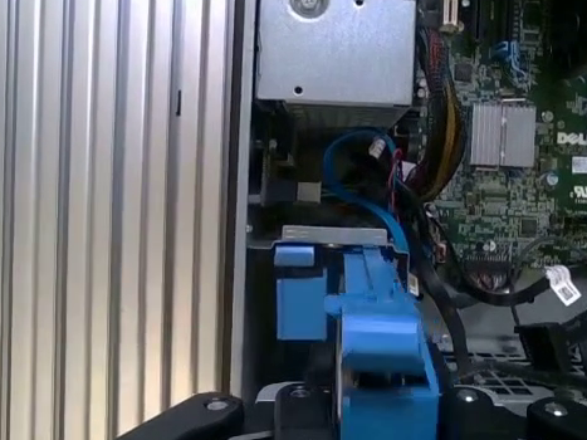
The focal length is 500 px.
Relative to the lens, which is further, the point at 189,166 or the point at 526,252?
the point at 189,166

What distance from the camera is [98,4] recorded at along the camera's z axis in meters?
0.37

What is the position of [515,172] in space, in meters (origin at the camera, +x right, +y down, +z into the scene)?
(0.154, -0.033, 0.332)

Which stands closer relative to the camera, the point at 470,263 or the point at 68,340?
the point at 470,263

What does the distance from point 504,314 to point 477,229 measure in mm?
68

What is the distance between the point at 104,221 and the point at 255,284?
20.0cm

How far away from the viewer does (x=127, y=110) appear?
1.214ft

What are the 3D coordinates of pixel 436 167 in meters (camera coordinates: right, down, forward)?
(0.079, -0.029, 0.267)

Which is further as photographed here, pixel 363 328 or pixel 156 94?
pixel 156 94

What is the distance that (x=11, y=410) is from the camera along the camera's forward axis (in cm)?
38.8

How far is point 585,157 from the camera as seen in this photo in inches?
12.93

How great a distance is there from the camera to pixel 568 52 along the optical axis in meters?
0.28

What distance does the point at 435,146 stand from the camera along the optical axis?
0.26 m

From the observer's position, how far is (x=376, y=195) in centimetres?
26.9

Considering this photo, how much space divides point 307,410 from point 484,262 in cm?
26.3

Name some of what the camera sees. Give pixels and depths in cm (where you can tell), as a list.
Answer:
- blue carrier (384, 392): 10.4 cm
- blue wire (329, 167)

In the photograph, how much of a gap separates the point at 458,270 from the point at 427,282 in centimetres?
10.8

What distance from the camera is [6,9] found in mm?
371
